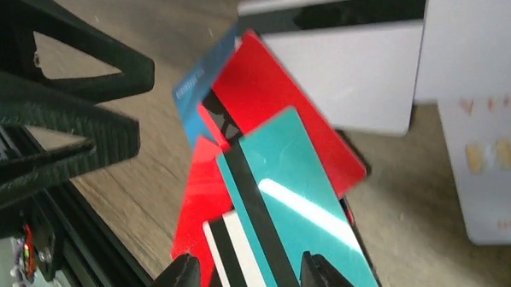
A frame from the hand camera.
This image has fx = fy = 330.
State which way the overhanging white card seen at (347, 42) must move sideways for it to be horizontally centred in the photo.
Left

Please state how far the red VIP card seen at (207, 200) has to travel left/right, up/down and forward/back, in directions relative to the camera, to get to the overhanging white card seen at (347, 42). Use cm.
Right: 6.0cm; up: 6.9cm; back: 6.1cm

